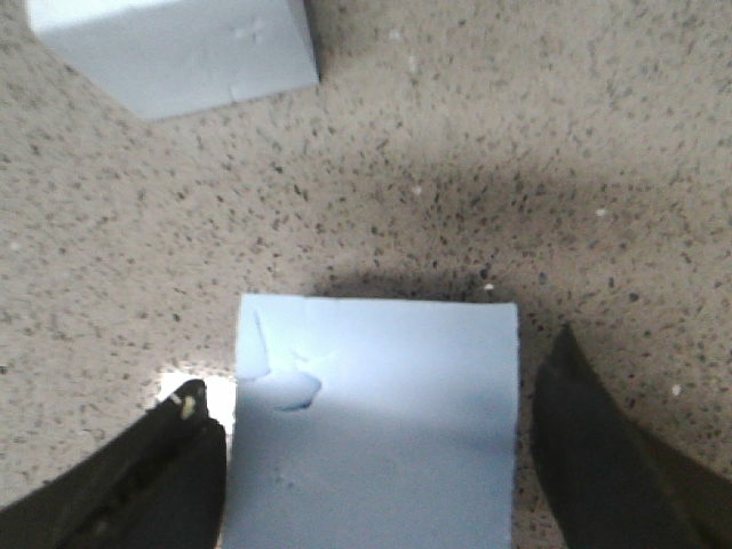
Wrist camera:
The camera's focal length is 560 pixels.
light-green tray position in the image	not found
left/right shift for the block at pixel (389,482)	0.2 cm to the right
